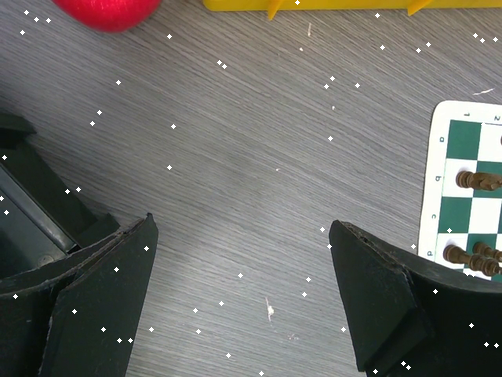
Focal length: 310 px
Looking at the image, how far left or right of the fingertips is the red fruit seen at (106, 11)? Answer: 0.081 meters to the left.
